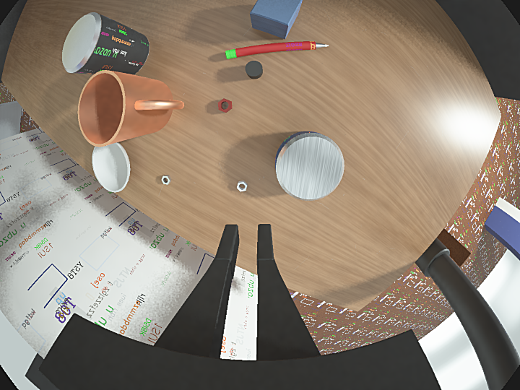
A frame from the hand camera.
The mug is the target. How far do I shift sideways and vertically to align? No need to be exact.
Answer:
Left 187 millimetres, then up 114 millimetres
Give the horizontal offset in the image from the fingertips to the cap. No need to be exact.
Answer:
Right 1 millimetre
Say how far the tool tip is from the nut at (221,103). No need to be exact.
Answer:
171 millimetres
